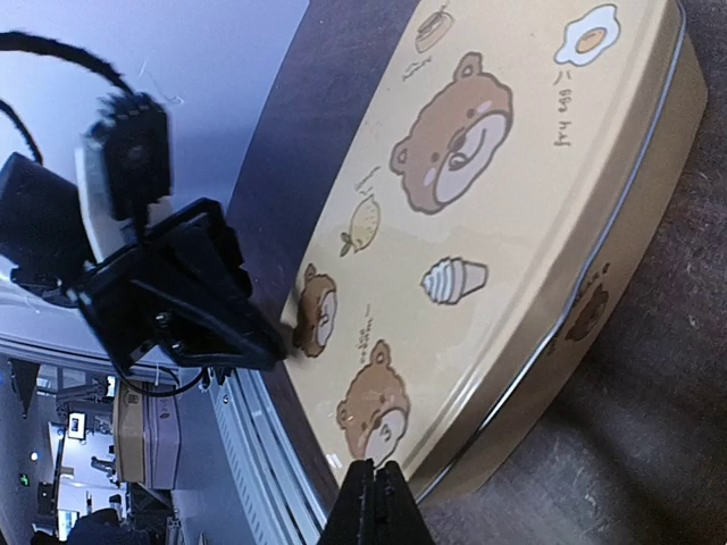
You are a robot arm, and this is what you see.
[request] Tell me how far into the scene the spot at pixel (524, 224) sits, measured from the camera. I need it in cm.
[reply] I'd say 8.5 centimetres.
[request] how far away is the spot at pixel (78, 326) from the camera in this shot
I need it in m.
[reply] Close to 0.568 metres.
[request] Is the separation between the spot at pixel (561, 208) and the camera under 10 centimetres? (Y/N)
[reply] Y
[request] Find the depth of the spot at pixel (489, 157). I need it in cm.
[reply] Looks like 10.0 centimetres.
